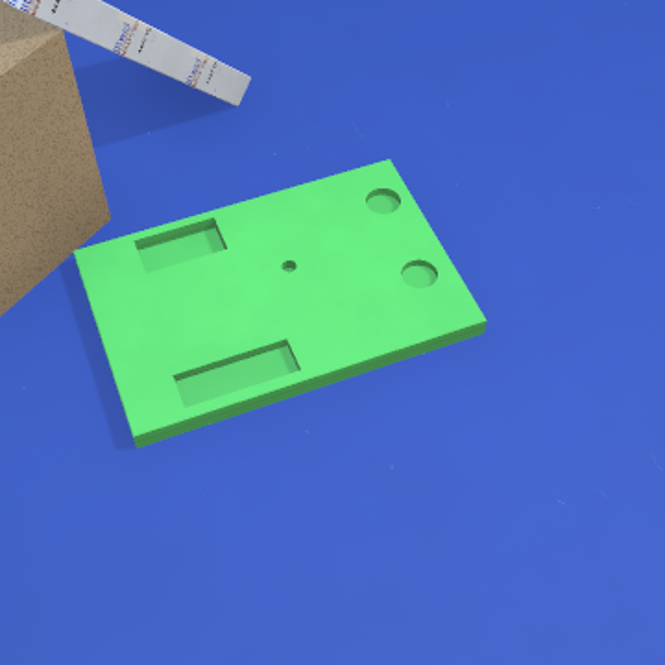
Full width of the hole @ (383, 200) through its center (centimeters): 1.8cm
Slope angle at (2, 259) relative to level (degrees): 90°
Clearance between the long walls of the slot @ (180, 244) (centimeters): 2.2cm
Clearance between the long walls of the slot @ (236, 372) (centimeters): 1.8cm
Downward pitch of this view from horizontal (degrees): 54°
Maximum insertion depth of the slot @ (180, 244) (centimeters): 0.8cm
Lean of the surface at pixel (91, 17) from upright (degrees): 0°
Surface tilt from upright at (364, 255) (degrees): 90°
